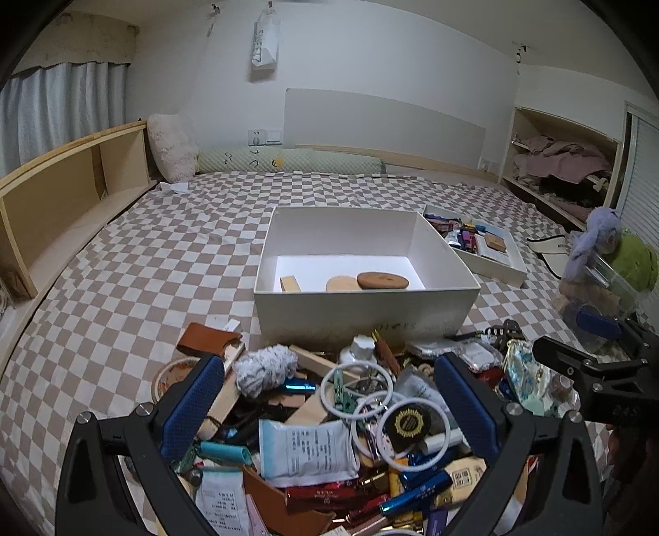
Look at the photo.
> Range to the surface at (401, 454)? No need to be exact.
217 mm
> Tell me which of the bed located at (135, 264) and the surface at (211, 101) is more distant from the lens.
The surface at (211, 101)
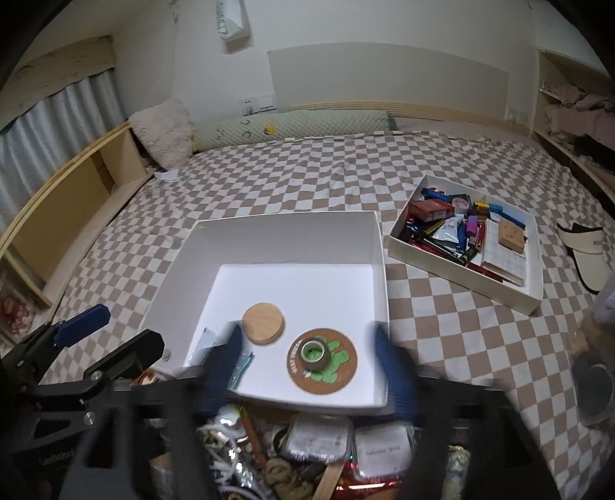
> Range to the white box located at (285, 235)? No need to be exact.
386 mm
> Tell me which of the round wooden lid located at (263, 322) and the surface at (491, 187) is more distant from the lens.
The surface at (491, 187)
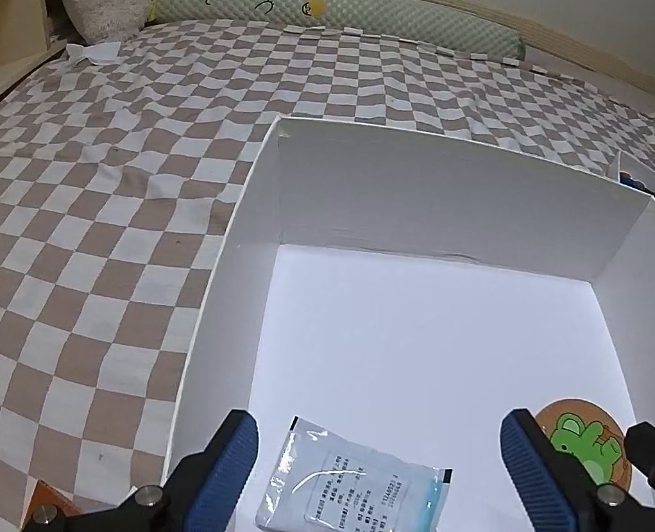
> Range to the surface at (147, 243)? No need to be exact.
316 mm
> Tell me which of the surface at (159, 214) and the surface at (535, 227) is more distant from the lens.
The surface at (159, 214)
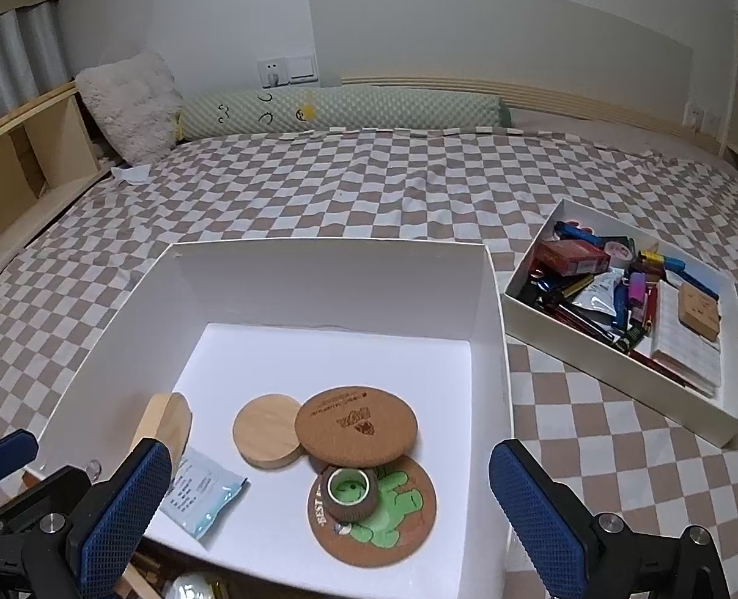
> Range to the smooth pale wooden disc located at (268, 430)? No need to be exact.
292 mm
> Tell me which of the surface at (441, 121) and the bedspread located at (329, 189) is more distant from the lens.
The surface at (441, 121)
